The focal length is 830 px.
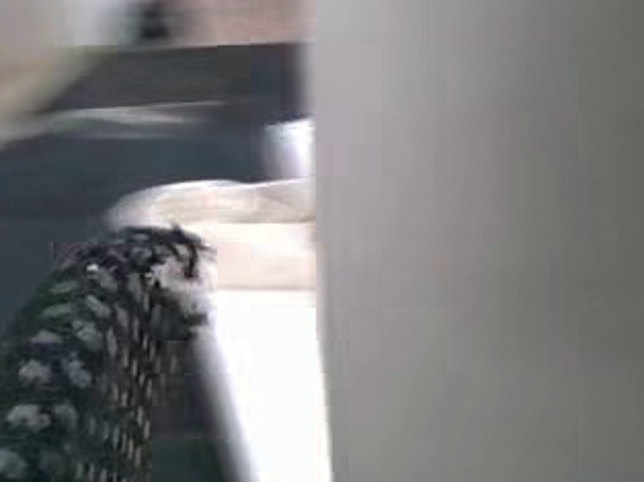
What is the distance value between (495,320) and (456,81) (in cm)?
1.6

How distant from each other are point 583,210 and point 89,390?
43mm

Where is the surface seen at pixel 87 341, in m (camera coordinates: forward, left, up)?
(0.072, 0.020, -0.009)

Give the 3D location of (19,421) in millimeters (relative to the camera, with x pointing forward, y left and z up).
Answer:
(63, 23, -14)

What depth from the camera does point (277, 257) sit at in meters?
0.36

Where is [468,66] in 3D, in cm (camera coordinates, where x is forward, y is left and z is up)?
(4.9, -0.9, 1.0)

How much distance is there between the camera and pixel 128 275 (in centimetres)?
8.4

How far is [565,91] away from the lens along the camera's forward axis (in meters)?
0.05

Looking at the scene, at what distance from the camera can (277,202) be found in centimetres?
37.0

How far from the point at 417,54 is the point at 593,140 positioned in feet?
0.04

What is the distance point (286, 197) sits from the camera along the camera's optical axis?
1.217 feet

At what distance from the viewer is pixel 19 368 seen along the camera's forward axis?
68 millimetres

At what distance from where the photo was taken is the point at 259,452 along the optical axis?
30.9cm

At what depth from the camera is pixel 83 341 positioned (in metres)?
0.07

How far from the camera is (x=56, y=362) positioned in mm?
69

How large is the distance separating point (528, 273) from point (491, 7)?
17 millimetres
